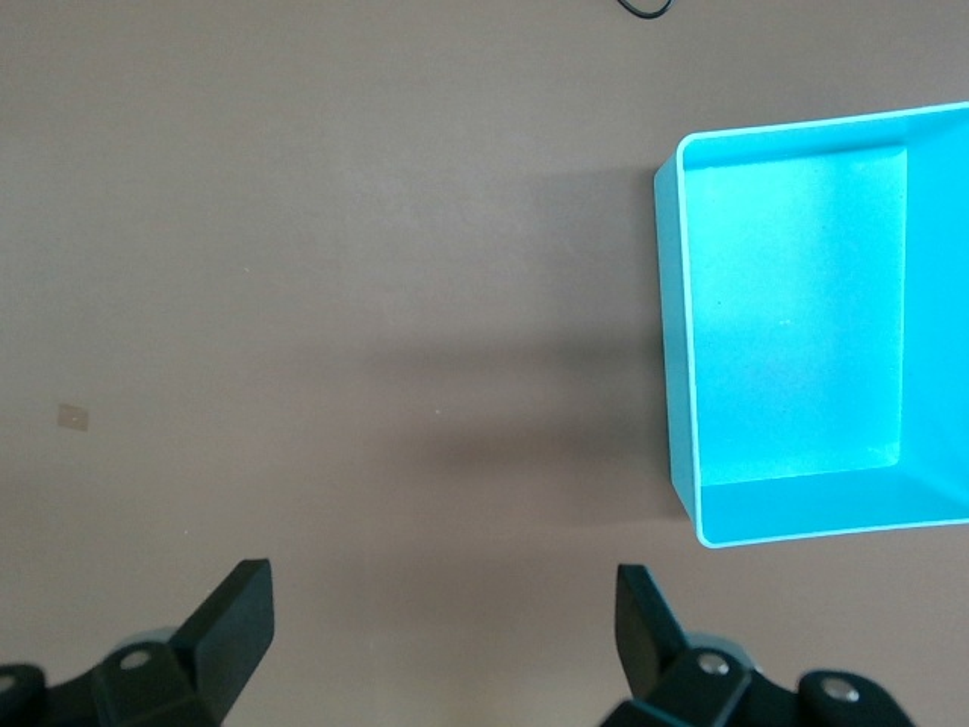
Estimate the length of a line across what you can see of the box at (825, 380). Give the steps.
True size ≈ 31.8 cm
Endpoints: (810, 123), (834, 534)
Apparent size = √((834 - 810)² + (534 - 123)²) = 412 px
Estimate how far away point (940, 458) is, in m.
0.510
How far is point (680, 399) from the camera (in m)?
0.492
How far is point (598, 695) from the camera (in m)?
0.610
